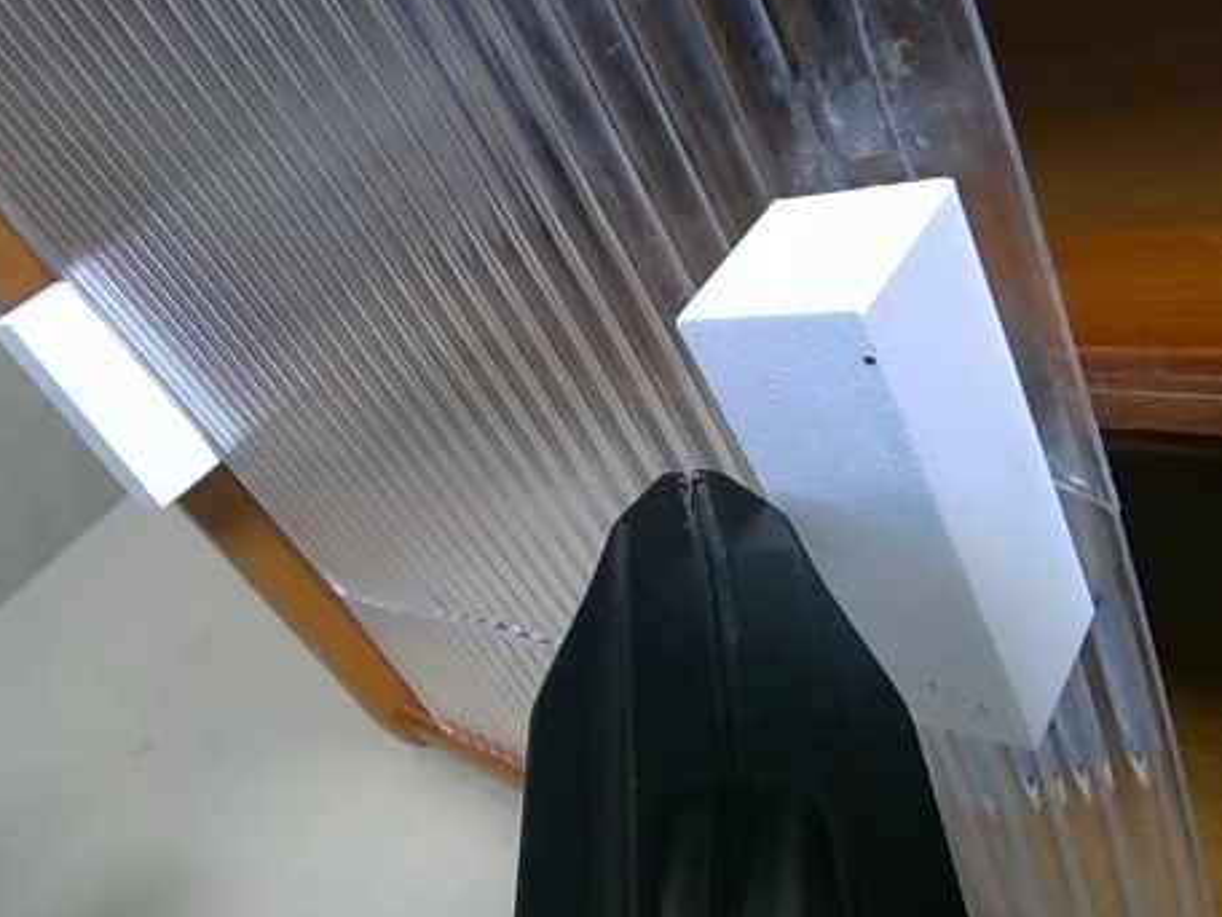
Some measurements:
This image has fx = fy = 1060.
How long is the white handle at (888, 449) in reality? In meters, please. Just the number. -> 0.054
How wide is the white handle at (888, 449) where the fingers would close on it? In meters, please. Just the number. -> 0.023
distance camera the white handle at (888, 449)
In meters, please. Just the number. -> 0.084
